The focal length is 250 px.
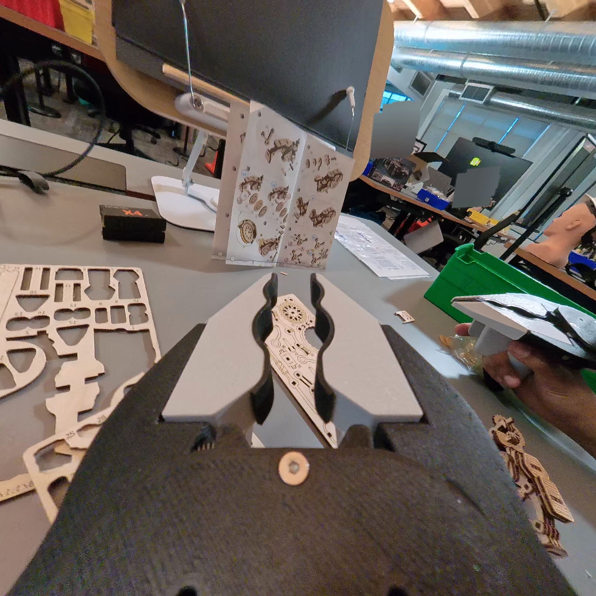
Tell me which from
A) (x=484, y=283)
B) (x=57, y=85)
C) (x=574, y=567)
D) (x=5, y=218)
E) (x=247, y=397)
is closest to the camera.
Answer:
(x=247, y=397)

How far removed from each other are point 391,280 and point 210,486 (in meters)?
0.484

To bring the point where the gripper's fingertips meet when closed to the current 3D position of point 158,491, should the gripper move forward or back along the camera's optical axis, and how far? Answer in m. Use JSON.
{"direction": "back", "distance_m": 0.106}

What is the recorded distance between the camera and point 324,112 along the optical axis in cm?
32.3

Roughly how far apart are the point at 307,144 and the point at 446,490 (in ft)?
1.137

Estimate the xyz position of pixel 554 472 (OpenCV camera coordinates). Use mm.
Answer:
(260, 177, 253)

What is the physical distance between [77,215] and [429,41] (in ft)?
22.552

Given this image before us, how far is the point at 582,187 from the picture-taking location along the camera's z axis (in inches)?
182.17

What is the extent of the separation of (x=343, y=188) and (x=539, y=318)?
0.274 metres

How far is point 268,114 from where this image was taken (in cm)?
25.5

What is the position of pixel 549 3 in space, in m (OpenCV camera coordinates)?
(3.268, -3.820, 3.248)

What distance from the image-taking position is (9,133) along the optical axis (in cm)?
34.0

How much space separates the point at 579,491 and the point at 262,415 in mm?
366

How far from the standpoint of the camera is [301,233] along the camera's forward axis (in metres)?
0.352

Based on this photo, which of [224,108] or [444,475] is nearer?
[444,475]

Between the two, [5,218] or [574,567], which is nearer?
[574,567]

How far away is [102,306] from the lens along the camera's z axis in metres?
0.191

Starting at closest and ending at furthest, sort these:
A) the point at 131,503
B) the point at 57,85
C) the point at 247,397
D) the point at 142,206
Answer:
the point at 131,503
the point at 247,397
the point at 142,206
the point at 57,85

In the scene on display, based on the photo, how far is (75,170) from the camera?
333mm

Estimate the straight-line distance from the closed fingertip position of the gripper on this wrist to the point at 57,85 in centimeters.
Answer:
453.0

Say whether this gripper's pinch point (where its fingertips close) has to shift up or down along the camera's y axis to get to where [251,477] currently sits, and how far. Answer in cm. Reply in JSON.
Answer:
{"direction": "down", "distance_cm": 4.9}

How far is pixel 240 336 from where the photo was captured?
0.088m

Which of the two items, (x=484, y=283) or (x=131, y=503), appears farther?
(x=484, y=283)

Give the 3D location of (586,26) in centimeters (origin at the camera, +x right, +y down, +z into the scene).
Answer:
(351.0, -330.6, 304.6)

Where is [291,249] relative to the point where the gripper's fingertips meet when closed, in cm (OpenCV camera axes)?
(-0.9, -5.5, 20.0)

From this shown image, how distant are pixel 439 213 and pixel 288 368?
305.5 cm

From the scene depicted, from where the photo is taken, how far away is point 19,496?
109 millimetres
